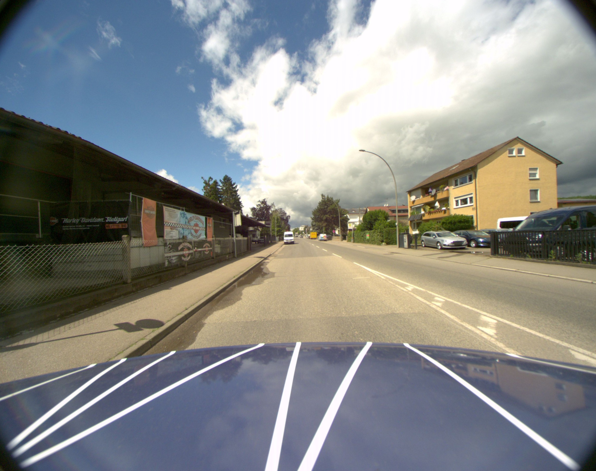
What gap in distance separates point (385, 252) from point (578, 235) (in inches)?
436

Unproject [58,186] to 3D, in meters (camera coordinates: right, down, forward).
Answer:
(-10.16, -2.19, 8.85)

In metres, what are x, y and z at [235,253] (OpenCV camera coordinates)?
(-4.47, 1.12, 14.75)

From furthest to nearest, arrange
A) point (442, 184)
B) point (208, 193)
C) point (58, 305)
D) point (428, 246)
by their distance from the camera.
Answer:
1. point (208, 193)
2. point (442, 184)
3. point (428, 246)
4. point (58, 305)

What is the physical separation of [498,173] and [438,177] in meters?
8.15

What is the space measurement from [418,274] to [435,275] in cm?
56

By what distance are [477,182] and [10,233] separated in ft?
121

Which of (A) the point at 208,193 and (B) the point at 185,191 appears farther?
(A) the point at 208,193

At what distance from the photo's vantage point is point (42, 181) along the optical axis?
8.32 metres

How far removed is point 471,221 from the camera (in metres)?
25.1

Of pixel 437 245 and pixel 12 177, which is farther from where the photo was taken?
pixel 437 245

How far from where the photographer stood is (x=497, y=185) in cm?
2514

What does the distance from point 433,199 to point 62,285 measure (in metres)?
39.2

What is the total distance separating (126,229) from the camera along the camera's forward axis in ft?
22.4

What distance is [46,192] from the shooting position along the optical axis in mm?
8429

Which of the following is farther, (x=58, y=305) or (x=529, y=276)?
(x=529, y=276)

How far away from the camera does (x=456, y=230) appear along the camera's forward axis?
2557cm

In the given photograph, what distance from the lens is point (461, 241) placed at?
15764mm

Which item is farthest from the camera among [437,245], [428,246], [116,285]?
[428,246]

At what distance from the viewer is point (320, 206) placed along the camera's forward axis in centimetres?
5518

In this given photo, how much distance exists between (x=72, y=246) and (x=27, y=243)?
3.48ft

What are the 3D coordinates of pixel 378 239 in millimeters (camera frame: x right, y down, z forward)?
(9842, 221, 26071)

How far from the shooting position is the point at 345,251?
20349 mm
